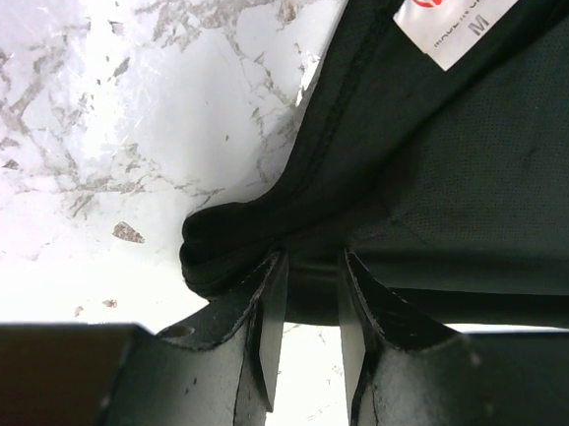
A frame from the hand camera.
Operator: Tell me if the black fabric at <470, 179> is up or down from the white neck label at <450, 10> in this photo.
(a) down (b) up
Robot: (a) down
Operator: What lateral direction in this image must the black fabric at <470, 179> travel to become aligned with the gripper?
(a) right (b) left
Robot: (b) left
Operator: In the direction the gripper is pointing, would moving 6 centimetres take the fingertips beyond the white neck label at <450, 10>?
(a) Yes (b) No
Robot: (a) Yes
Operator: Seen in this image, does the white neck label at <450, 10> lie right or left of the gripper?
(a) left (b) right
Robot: (b) right
